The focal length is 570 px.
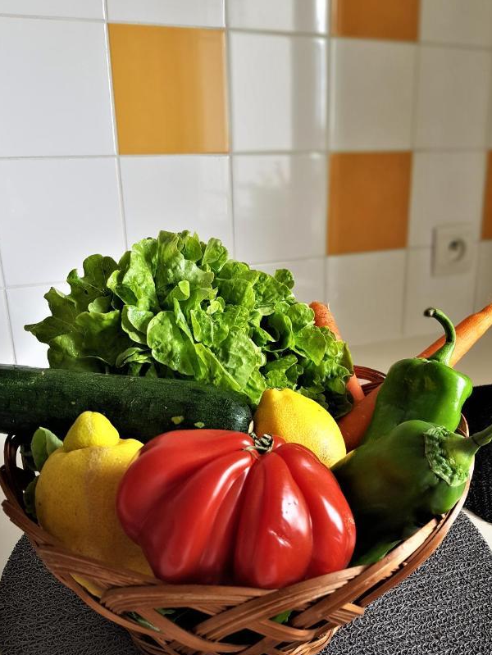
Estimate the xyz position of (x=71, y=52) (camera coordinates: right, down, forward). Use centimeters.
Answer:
(-28, -44, 93)

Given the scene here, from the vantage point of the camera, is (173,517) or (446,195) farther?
(446,195)

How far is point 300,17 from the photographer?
1.06m

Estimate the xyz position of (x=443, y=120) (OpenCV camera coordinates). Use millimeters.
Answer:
(421, -440, 1235)

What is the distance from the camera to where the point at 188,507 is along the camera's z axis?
0.37 m

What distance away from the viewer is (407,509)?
0.42 meters

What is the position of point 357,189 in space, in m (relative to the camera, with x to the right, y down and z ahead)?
(0.23, -0.28, 1.19)

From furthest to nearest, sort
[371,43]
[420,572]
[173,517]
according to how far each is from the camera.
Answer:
[371,43]
[420,572]
[173,517]

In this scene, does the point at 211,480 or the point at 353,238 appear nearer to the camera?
the point at 211,480

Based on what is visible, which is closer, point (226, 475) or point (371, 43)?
point (226, 475)

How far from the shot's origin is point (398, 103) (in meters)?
1.18

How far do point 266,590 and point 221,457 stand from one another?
90 mm

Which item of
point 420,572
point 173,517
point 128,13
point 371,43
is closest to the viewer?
point 173,517

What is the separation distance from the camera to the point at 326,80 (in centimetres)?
111

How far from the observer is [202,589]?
1.15 feet

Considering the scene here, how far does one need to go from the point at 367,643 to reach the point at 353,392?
0.94 ft

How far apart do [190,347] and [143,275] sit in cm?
10

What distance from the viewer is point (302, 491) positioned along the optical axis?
1.30 feet

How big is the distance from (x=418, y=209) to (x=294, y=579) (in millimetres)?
1043

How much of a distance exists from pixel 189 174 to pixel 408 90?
0.50 m

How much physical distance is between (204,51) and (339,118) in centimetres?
30

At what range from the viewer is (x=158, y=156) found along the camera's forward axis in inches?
40.2

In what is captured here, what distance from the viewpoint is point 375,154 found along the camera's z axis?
1187 mm
